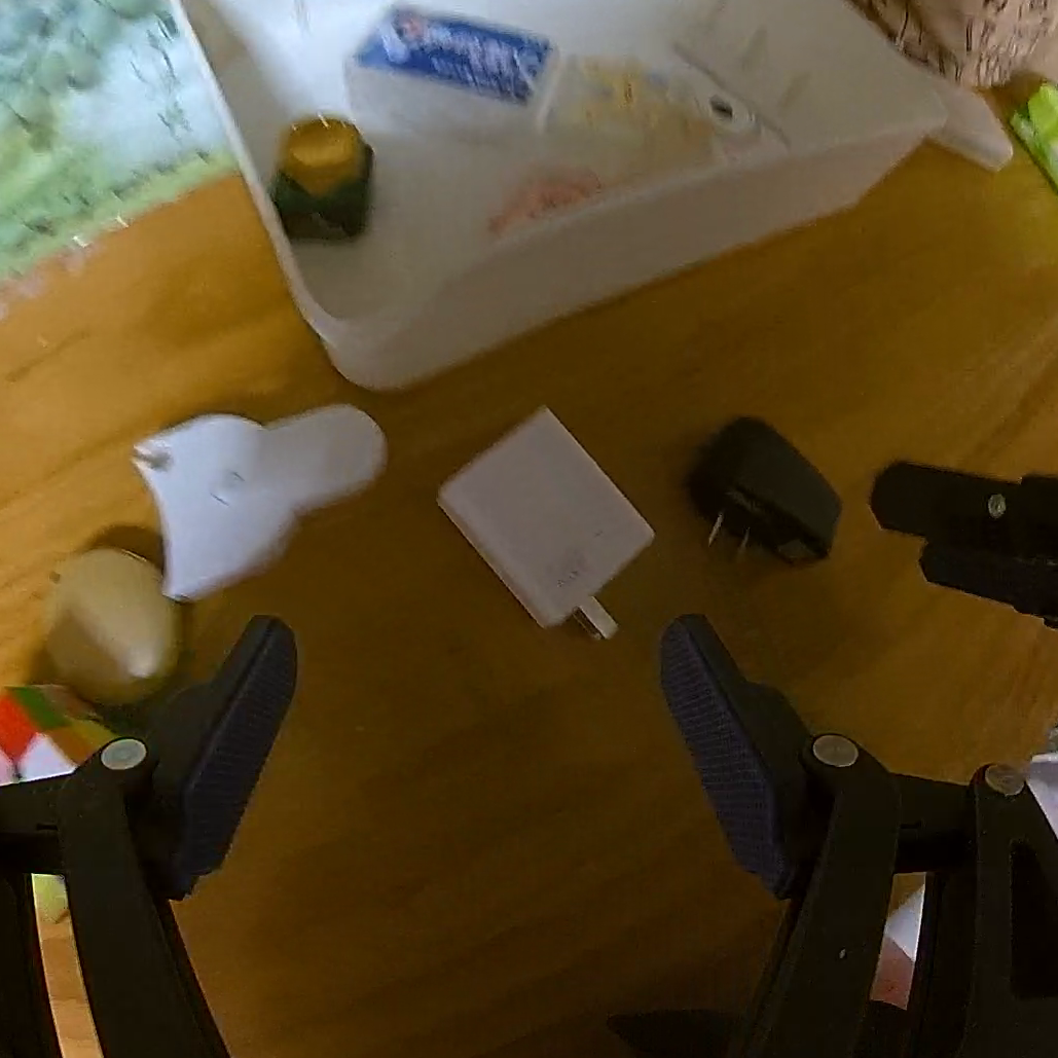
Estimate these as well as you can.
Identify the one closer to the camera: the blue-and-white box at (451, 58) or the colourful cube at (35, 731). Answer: colourful cube
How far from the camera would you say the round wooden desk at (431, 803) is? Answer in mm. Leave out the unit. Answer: 189
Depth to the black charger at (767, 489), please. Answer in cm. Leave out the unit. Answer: 20.3
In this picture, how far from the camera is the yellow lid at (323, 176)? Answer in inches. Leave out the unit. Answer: 8.2
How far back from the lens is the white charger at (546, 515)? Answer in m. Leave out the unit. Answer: 0.193
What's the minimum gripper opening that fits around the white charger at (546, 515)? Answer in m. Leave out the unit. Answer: 0.055
